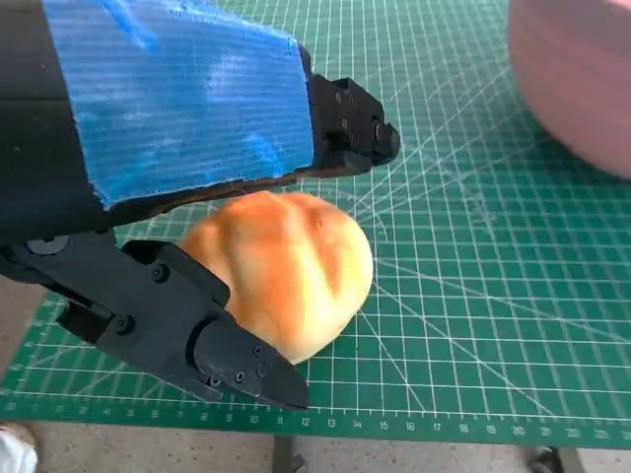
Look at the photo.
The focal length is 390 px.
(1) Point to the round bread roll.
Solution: x=287, y=270
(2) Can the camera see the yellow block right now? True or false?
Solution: False
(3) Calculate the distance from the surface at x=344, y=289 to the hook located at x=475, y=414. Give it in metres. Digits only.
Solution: Hook not visible
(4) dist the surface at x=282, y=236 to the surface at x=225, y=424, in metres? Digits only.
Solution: 0.07
